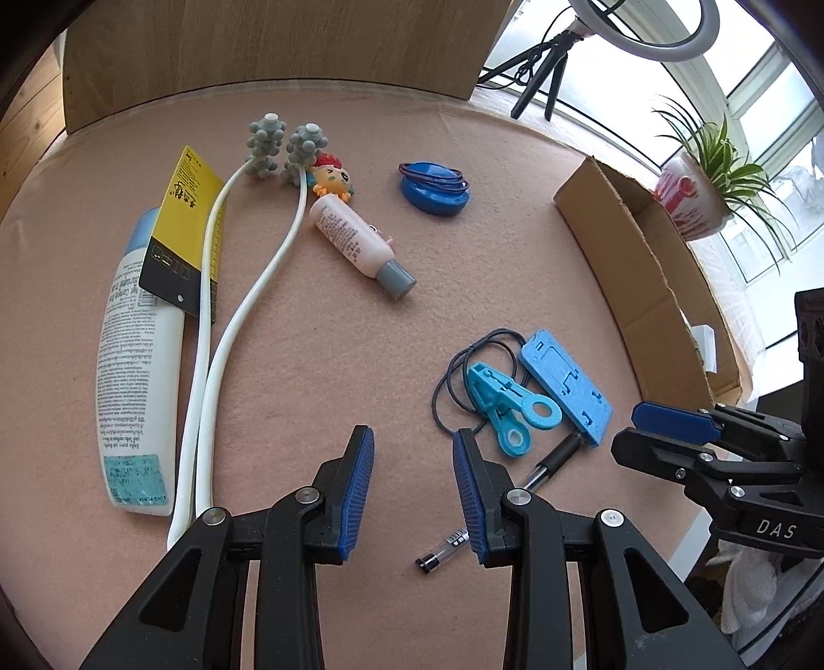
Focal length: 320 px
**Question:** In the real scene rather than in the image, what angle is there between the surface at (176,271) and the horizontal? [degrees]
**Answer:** approximately 61 deg

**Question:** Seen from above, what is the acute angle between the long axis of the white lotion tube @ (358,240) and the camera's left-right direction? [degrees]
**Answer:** approximately 41 deg

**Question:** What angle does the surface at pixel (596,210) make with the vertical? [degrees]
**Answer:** approximately 4 deg

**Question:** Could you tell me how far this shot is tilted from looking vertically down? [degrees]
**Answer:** approximately 31 deg

